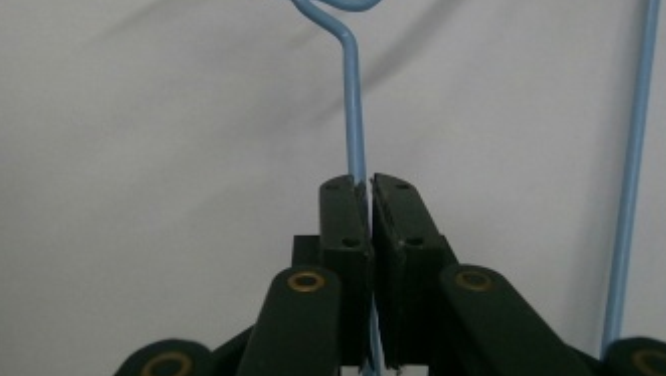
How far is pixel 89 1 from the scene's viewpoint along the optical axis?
17.4 centimetres

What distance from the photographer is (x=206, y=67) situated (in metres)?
0.16

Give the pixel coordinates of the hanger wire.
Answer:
[351, 97]

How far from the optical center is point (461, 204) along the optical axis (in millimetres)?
143

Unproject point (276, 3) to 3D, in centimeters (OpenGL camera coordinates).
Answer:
(-2.2, 7.3, -17.0)

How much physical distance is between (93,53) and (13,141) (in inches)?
1.74

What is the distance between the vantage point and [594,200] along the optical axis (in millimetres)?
143

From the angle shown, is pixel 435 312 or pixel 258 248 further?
pixel 258 248

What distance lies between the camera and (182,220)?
0.14 metres

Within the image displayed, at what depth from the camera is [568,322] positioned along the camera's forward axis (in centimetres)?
13.1

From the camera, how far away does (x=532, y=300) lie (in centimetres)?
13.3

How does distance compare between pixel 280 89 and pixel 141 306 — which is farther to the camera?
pixel 280 89

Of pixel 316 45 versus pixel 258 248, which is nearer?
pixel 258 248

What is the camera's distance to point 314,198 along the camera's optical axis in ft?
0.48

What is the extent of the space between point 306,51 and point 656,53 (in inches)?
4.95

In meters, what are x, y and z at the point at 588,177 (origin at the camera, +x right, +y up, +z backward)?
(0.083, 0.003, -0.145)

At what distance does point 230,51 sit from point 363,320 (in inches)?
4.90

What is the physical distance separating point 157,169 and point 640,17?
0.18 meters
